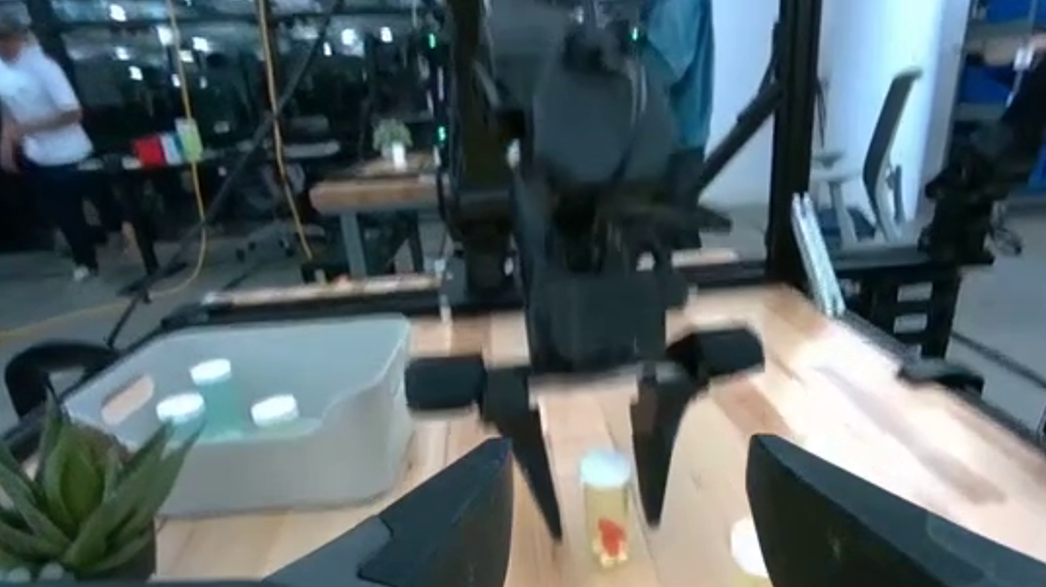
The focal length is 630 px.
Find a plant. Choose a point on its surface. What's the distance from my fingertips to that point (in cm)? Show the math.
Where the fingertips would meet: pixel (636, 465), depth ≈ 11.0 cm
Plant: pixel (69, 513), depth ≈ 27.6 cm
Forward = object depth − fingertip depth = 27.6 − 11.0 = 16.6 cm
Right of the fingertips ≈ -23.5 cm
Down from the fingertips ≈ 5.1 cm
Total distance = √(forward² + right² + down²) = √(16.6² + (-23.5)² + 5.1²) = 29.2 cm
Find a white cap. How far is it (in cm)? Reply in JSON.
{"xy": [744, 562], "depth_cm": 27.5}
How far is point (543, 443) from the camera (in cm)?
32.0
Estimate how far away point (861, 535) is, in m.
0.070
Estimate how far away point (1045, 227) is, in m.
3.859
